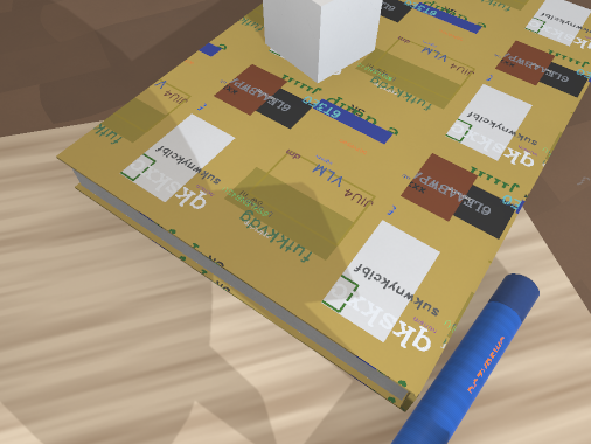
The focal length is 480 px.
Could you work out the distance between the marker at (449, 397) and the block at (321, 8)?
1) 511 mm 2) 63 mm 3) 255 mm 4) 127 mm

4

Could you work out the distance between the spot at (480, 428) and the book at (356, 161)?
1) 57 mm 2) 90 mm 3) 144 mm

2

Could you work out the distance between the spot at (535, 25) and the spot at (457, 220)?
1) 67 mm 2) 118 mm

2

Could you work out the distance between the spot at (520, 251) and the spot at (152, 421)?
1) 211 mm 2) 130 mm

2

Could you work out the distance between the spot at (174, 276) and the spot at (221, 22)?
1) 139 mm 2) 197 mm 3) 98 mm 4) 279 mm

1

